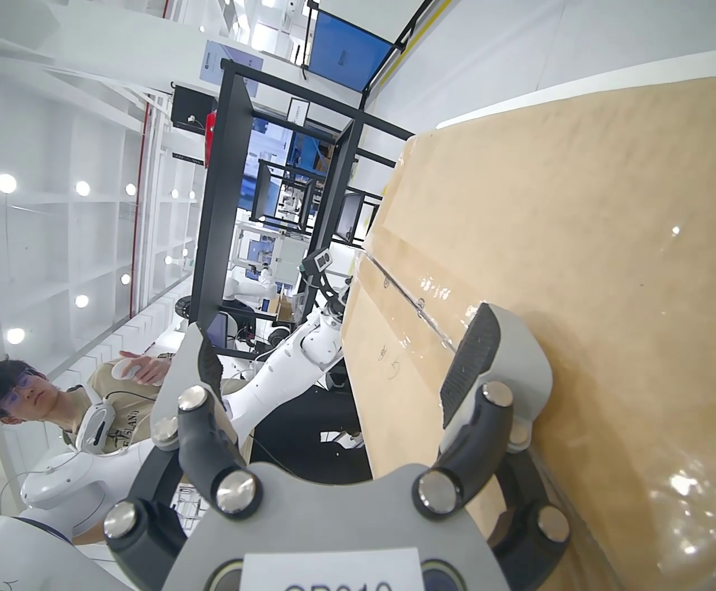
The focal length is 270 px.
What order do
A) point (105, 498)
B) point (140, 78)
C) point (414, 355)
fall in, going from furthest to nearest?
point (140, 78) → point (105, 498) → point (414, 355)

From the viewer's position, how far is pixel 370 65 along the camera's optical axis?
3.211 meters

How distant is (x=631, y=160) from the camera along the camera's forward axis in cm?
7.8

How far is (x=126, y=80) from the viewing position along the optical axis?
9.693 ft

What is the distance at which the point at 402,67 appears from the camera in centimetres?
268.1

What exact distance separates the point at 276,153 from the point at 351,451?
3411 mm

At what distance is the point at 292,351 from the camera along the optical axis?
58.9 centimetres

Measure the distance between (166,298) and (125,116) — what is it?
319.9 centimetres

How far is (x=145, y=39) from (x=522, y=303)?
4.790 meters

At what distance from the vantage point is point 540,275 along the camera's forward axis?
103mm

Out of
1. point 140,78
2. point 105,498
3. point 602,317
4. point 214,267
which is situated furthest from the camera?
point 140,78

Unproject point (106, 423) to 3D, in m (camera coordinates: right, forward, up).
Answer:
(-0.699, 0.772, -0.359)

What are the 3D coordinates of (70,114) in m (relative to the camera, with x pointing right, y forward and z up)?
(-3.479, 3.085, 2.356)

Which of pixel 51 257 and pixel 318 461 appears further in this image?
pixel 51 257

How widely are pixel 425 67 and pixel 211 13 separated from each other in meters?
3.668

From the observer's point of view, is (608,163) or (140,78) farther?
(140,78)

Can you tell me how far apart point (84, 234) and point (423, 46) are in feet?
16.292

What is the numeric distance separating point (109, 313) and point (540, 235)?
20.485 feet

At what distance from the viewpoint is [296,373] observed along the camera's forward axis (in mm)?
588

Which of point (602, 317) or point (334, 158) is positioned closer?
point (602, 317)

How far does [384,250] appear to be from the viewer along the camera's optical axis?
27.1 cm

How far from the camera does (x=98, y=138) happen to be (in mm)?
3626

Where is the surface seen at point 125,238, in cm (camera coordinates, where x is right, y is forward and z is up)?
(-392.4, 468.8, 107.8)
